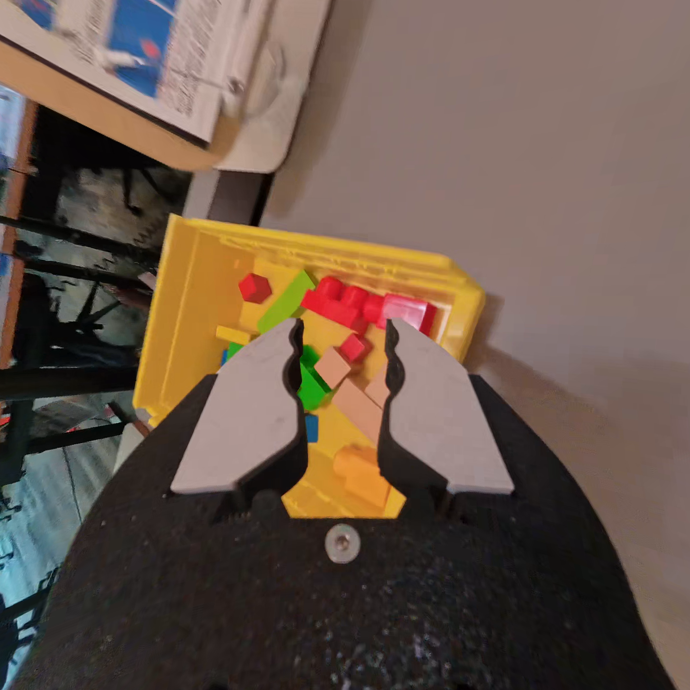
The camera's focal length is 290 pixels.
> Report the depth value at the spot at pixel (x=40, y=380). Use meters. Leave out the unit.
0.470
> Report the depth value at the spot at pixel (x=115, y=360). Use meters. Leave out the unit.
1.798
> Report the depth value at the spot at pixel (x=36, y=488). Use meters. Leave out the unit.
2.879
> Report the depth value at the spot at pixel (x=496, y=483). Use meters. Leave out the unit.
0.062
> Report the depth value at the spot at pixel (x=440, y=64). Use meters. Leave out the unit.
0.263
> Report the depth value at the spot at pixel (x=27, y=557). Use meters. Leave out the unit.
2.935
